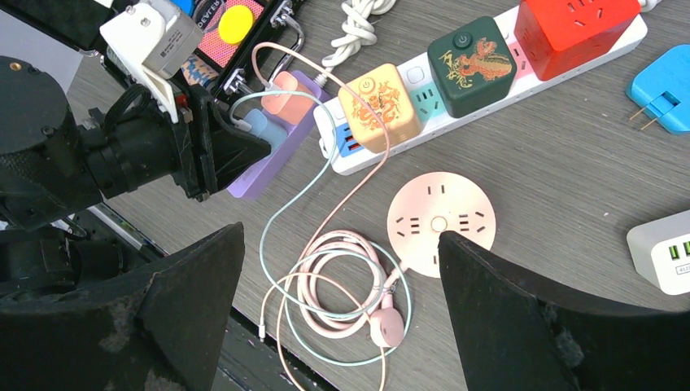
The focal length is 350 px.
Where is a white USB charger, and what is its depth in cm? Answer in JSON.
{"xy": [663, 252], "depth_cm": 26.4}
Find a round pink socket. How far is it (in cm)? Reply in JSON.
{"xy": [440, 222], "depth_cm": 33.1}
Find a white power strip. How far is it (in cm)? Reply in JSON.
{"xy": [486, 105], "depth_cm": 31.9}
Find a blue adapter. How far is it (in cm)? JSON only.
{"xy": [663, 85], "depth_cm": 29.5}
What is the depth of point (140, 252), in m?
0.480
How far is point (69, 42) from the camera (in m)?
0.474
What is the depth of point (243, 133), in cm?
32.2
